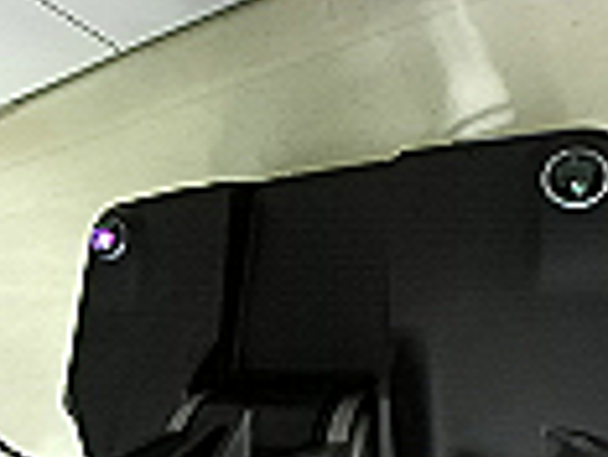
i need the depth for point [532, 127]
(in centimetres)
69.0 centimetres.
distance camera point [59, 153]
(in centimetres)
112.9 centimetres.
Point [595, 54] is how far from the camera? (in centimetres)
66.9 centimetres.
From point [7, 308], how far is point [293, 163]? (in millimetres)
777 millimetres.
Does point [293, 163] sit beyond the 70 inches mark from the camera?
No.
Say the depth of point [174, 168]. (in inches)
38.1 inches.
